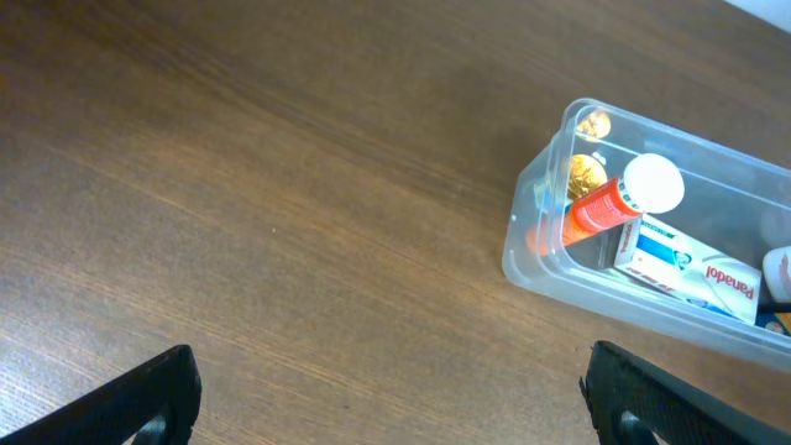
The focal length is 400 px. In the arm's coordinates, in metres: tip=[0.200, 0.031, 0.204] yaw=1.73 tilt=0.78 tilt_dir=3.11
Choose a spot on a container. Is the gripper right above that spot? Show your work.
Container: pixel (732, 214)
Where the gripper would land: (341, 355)
Error right in the picture: about 0.350 m
Error up in the picture: about 0.125 m
Picture right, in the arm's axes = (cos(yaw), sin(yaw)) = (cos(1.73), sin(1.73)) = (-0.159, 0.987)
Picture up, in the arm's axes = (-sin(yaw), cos(yaw)) = (-0.987, -0.159)
Move = error right * picture right + error up * picture up = 0.350 * (-0.159, 0.987) + 0.125 * (-0.987, -0.159) = (-0.179, 0.326) m
Goal = tip + move = (0.200, 0.031) + (-0.179, 0.326) = (0.021, 0.357) m
Length of the move = sqrt((-0.179)^2 + 0.326^2) = 0.372 m
Lined up (within 0.02 m)? 0.372 >= 0.02, so no
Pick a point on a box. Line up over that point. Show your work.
Box: pixel (663, 257)
Where the gripper would land: (341, 355)
Error right in the picture: about 0.271 m
Error up in the picture: about 0.082 m
Picture right, in the arm's axes = (cos(yaw), sin(yaw)) = (cos(1.73), sin(1.73)) = (-0.159, 0.987)
Picture up, in the arm's axes = (-sin(yaw), cos(yaw)) = (-0.987, -0.159)
Move = error right * picture right + error up * picture up = 0.271 * (-0.159, 0.987) + 0.082 * (-0.987, -0.159) = (-0.124, 0.254) m
Goal = tip + move = (0.200, 0.031) + (-0.124, 0.254) = (0.076, 0.285) m
Length of the move = sqrt((-0.124)^2 + 0.254^2) = 0.283 m
Lined up before moving (within 0.02 m)? 0.283 >= 0.02, so no
